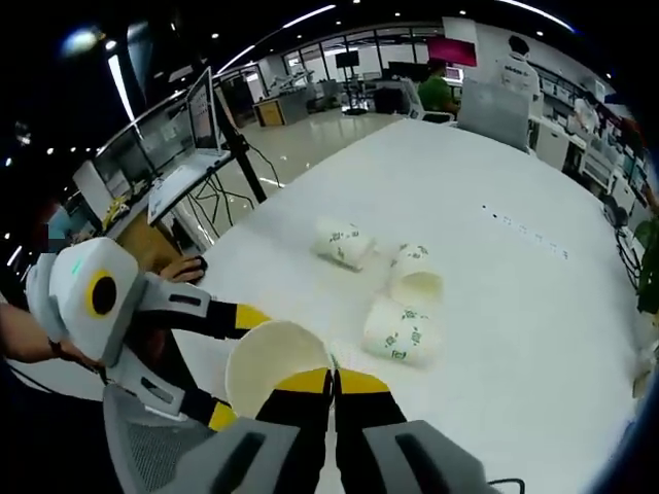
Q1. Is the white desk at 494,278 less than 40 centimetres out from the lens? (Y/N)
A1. Y

